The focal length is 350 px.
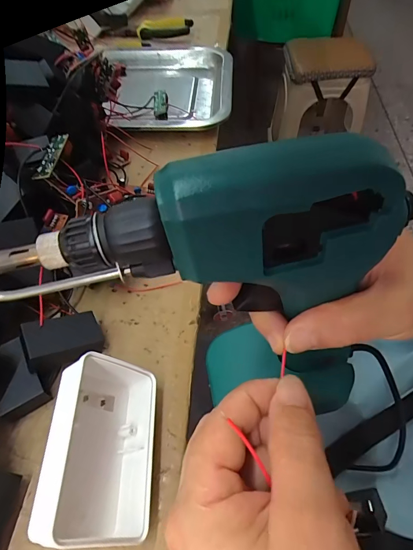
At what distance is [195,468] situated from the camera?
0.433 feet

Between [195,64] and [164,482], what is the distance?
539mm

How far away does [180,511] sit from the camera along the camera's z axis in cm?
12.4

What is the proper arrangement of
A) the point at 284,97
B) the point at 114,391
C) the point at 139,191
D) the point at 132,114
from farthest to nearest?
1. the point at 284,97
2. the point at 132,114
3. the point at 139,191
4. the point at 114,391

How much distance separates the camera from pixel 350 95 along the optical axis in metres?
1.23

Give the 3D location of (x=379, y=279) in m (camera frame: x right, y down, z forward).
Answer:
(0.079, 0.002, 0.160)

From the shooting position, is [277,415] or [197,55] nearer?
[277,415]

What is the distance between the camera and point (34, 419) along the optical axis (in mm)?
229

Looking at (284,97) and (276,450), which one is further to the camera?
(284,97)

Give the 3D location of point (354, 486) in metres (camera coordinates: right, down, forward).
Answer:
(0.152, 0.217, 0.359)

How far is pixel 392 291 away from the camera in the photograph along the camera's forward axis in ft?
0.52

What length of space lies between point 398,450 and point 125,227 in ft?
1.16

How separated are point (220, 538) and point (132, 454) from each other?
0.350 feet

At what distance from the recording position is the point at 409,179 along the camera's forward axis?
1.59 m

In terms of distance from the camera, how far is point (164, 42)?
576mm

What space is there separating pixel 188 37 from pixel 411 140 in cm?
156.9

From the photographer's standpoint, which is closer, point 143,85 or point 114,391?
point 114,391

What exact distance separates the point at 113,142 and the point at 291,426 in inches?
13.81

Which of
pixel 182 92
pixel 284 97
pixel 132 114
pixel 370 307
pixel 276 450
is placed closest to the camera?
pixel 276 450

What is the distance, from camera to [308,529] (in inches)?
4.48

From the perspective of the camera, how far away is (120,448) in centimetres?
21.2

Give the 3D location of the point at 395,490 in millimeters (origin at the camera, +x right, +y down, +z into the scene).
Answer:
(171, 195, 315)

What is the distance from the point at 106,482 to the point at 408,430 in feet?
0.94
